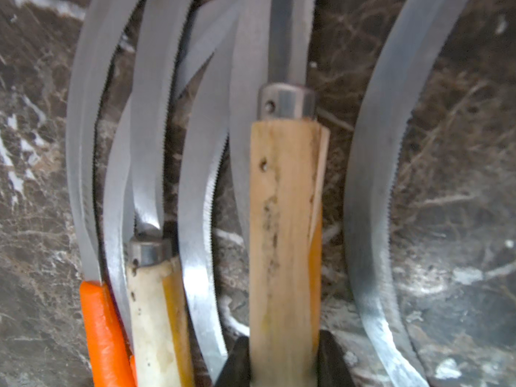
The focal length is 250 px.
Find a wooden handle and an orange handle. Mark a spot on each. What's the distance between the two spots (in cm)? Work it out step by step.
Wooden handle: at (156, 294), depth ≈ 9.9 cm
Orange handle: at (114, 386), depth ≈ 13.8 cm
Difference in the image plane ≈ 7.5 cm
Depth difference = 13.8 - 9.9 = 3.9 cm
Distance = √(difference in the image plane² + depth difference²) = √(7.5² + 3.9²) = 8.5 cm
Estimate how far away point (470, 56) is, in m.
0.068
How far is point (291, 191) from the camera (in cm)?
6.6
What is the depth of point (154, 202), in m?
0.097
